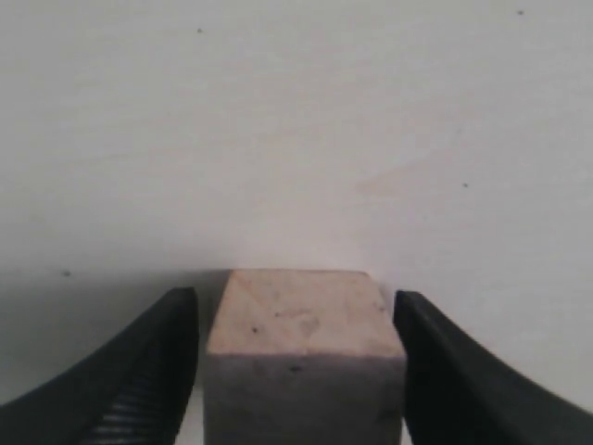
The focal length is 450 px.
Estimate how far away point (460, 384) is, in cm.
7.9
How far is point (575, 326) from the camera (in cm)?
13.1
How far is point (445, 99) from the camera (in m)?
0.115
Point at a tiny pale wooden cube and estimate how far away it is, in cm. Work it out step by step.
Location: (306, 357)
Edges: (207, 357), (404, 357)
Apparent size = 404 − 207 = 197 px
True size ≈ 3.8 cm
Depth = focal length × true size ÷ apparent size = 450 × 3.8 ÷ 197 = 8.7 cm
